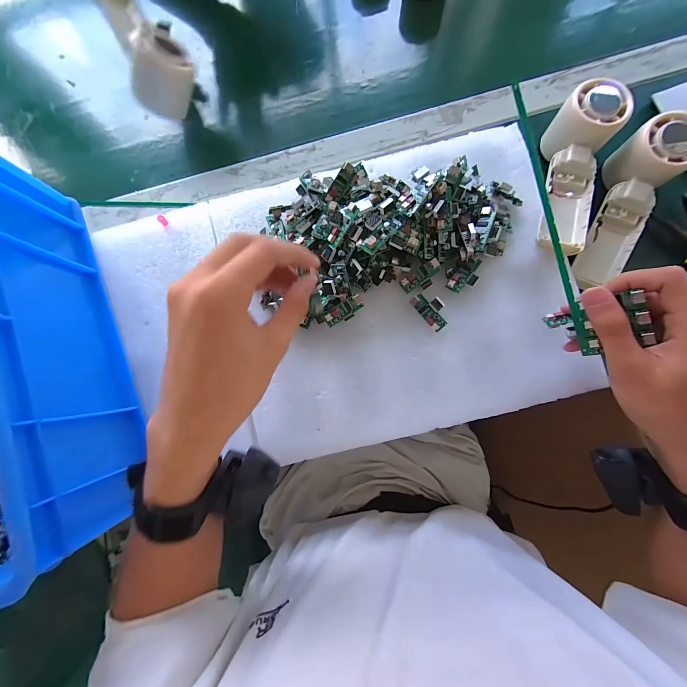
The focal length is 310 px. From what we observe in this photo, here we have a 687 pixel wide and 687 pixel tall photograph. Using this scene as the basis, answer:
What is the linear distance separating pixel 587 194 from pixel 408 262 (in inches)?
7.46

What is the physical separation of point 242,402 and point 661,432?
0.942 ft

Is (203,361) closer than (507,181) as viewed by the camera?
Yes

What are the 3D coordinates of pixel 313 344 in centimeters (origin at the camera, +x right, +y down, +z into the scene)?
(-2.9, 0.1, 29.8)

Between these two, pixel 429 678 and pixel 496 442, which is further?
pixel 496 442

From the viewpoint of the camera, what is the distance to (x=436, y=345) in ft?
0.965

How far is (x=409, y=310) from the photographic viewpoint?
29.7 centimetres

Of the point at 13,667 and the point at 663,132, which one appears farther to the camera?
the point at 13,667

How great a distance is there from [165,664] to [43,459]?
0.151 metres

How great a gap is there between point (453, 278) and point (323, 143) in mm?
222

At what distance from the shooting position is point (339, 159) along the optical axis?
0.358 m

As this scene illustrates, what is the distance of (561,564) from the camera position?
0.359m

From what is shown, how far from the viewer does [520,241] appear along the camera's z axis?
0.301 metres

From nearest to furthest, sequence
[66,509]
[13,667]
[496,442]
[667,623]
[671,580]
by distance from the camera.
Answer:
[66,509]
[667,623]
[671,580]
[496,442]
[13,667]

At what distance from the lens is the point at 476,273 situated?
0.966 ft

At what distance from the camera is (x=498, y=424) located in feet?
1.626

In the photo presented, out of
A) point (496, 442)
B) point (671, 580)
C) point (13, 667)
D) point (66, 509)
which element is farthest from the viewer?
point (13, 667)

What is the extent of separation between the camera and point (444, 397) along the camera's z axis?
0.291m

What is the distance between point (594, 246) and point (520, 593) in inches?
12.55

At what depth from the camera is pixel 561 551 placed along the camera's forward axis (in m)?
0.364

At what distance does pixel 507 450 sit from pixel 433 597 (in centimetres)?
32.8

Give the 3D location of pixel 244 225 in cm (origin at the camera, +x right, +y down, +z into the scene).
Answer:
(-10.1, -12.0, 31.7)

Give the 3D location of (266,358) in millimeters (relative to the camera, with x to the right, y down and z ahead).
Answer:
(-50, 10, 200)
